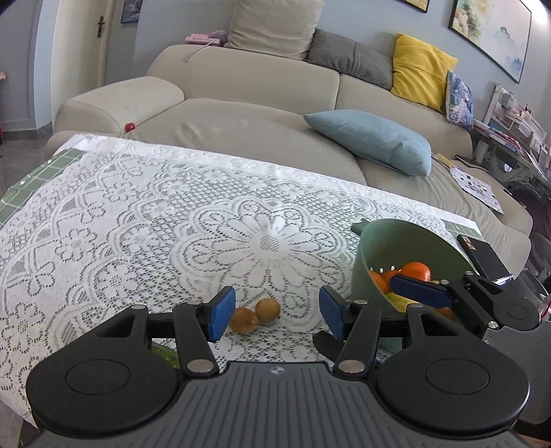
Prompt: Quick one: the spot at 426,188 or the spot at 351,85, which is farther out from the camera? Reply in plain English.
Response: My answer is the spot at 351,85.

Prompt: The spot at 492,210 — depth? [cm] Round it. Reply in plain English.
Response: About 84 cm from the camera.

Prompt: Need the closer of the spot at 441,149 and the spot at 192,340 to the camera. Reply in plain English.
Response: Should be the spot at 192,340.

